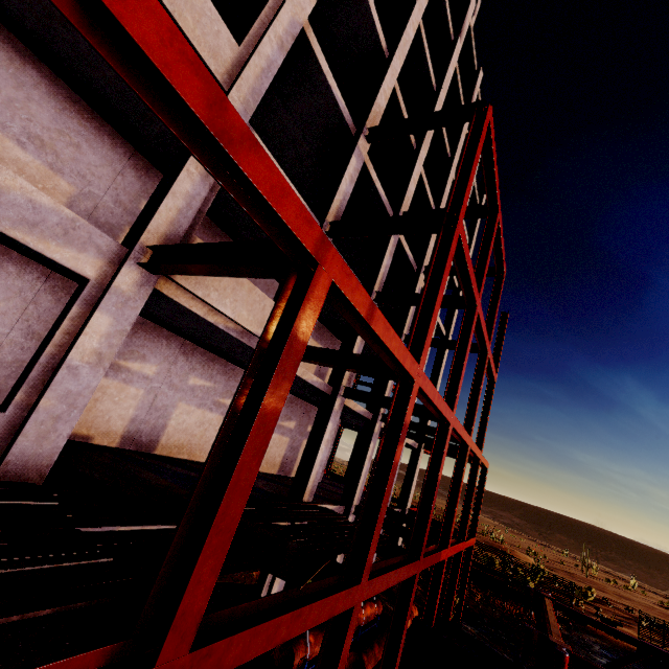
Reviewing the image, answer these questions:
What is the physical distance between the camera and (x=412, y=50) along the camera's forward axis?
1550 cm

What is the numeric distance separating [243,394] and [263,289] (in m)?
11.0

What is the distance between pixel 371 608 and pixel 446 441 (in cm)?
855

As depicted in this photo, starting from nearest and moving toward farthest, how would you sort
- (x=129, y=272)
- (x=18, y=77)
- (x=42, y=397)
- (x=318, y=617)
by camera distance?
(x=318, y=617), (x=42, y=397), (x=129, y=272), (x=18, y=77)

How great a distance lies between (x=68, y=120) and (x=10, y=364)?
5.91 m

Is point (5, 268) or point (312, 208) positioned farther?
point (312, 208)

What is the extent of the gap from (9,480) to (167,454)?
687cm

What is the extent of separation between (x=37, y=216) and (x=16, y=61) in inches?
217

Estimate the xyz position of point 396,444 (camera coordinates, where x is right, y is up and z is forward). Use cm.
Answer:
(122, -216, 654)

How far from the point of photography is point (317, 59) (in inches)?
370

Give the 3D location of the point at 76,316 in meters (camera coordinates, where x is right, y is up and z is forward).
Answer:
(-4.05, 0.29, 5.25)

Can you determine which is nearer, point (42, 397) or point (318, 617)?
point (318, 617)

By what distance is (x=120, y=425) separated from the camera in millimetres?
9844

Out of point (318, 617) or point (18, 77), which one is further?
point (18, 77)

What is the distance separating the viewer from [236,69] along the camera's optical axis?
7.10 metres

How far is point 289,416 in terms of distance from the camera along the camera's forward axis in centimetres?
1634

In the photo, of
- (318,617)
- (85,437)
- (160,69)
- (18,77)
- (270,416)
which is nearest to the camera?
(160,69)

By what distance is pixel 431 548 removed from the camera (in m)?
11.3

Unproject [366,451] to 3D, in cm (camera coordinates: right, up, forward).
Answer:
(140, -511, 1466)

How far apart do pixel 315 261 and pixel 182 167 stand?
4211mm

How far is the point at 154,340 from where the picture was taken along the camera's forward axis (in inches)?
408

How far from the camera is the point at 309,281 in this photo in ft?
11.7

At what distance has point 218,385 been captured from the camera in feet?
41.4
